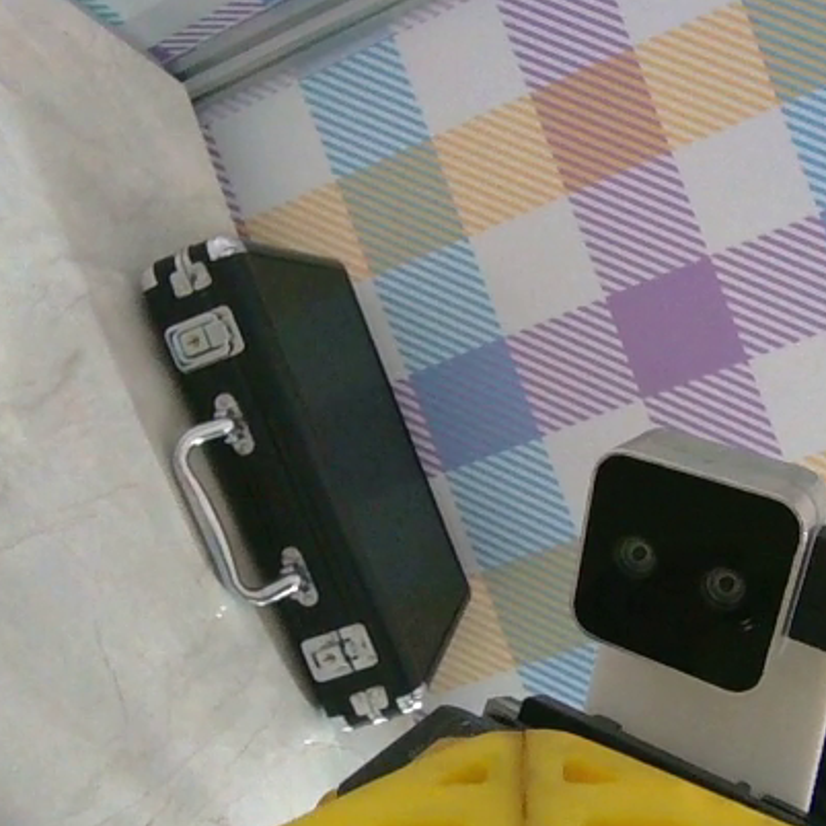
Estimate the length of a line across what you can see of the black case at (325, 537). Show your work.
Actual size ≈ 29.3 cm
Edges: (208, 240), (396, 716)
Size in the image = sqrt((396 - 208)^2 + (716 - 240)^2) = 512 px
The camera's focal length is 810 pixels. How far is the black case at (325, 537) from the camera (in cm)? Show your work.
Depth = focal length * actual size / size in the image = 810 * 29.3 / 512 = 46.4 cm
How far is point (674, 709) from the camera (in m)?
0.170
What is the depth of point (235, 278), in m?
0.448
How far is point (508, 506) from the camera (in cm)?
67.9
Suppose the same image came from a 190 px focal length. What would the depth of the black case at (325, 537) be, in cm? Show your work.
Depth = focal length * actual size / size in the image = 190 * 29.3 / 512 = 10.9 cm
